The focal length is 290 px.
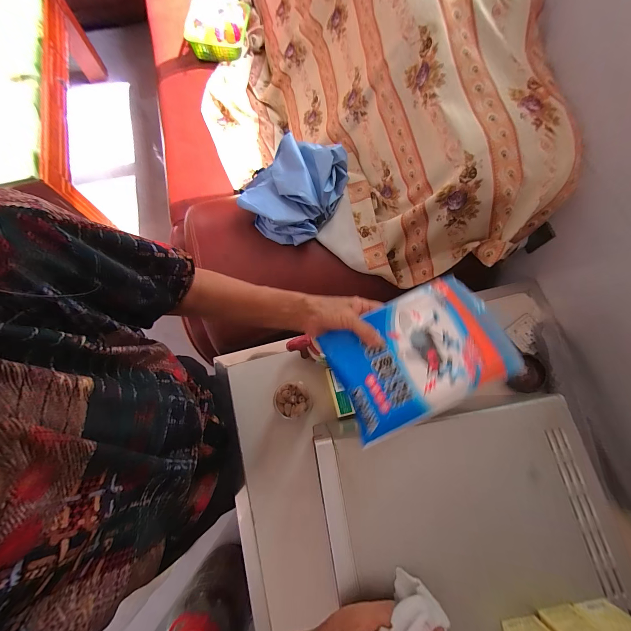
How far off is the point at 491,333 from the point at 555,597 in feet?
1.01

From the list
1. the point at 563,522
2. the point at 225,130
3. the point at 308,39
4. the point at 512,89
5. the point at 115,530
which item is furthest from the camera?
the point at 225,130

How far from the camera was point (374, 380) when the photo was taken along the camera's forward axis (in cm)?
35.2

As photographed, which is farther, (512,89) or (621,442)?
(621,442)

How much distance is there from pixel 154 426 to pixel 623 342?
3.358ft

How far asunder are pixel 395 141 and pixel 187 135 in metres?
0.85

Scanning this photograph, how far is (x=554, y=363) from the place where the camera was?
26.19 inches

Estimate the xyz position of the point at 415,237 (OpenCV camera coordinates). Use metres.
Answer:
(0.234, -0.181, 0.669)

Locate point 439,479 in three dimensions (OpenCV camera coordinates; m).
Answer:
(0.164, 0.218, 0.381)

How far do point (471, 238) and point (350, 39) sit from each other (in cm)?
64.3

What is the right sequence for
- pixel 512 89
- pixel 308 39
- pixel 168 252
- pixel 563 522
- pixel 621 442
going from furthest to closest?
1. pixel 308 39
2. pixel 621 442
3. pixel 512 89
4. pixel 563 522
5. pixel 168 252

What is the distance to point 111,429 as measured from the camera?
0.751 ft

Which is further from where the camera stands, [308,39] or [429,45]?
[308,39]

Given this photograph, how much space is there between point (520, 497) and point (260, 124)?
4.211ft

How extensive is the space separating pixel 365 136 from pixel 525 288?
58.3cm

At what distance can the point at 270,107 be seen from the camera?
3.653ft

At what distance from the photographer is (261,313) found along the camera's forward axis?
1.266 ft

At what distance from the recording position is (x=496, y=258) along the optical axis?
625 millimetres

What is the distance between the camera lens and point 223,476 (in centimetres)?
91.8

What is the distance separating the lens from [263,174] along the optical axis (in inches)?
28.75

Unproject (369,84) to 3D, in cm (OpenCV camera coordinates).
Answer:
(13.3, -57.0, 70.8)

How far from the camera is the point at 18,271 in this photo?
179 millimetres

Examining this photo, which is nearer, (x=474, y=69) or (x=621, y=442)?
(x=474, y=69)
